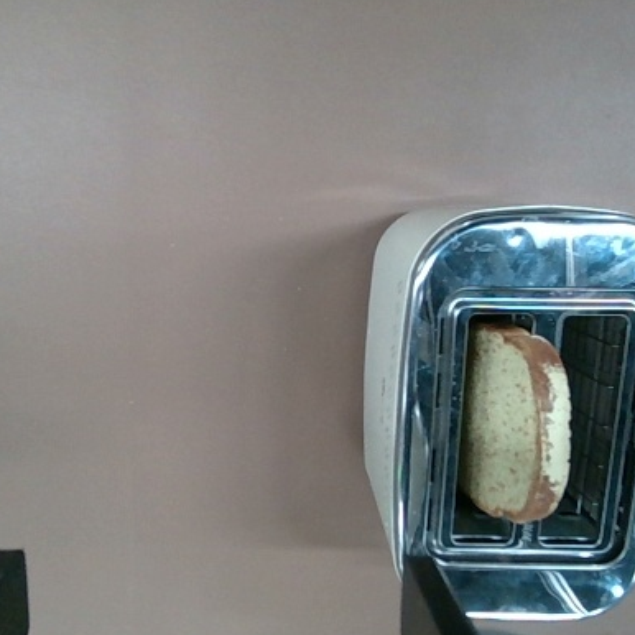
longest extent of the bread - 10.3cm.
